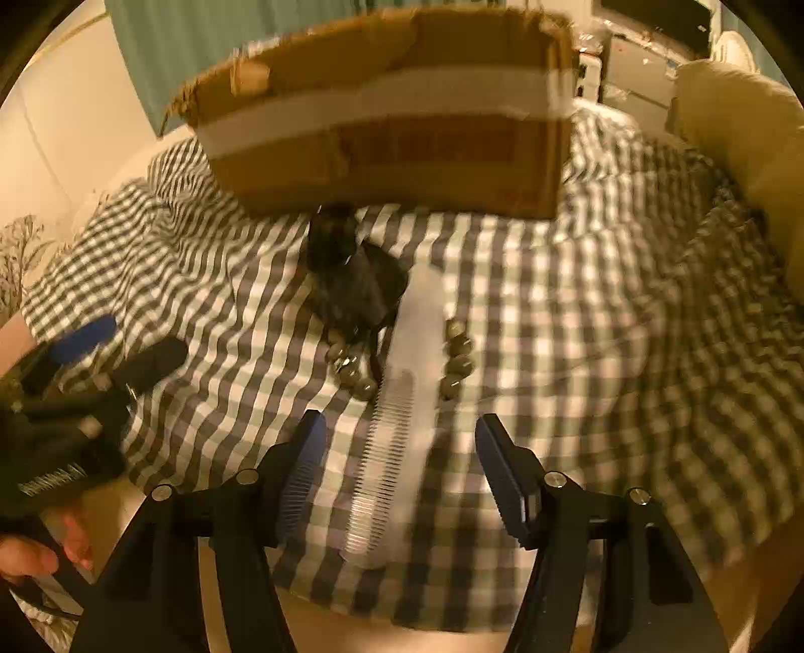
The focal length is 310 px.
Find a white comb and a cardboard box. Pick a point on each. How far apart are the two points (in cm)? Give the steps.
White comb: at (403, 422), depth ≈ 13.9 cm
Cardboard box: at (439, 107), depth ≈ 13.8 cm
Difference in the image plane ≈ 16.9 cm
Depth difference = 13.9 − 13.8 = 0.1 cm
Total distance = √(difference in the image plane² + depth difference²) = √(16.9² + 0.1²) = 16.9 cm
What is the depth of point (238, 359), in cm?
16.9
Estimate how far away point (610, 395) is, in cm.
13.1
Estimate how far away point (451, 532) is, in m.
0.119
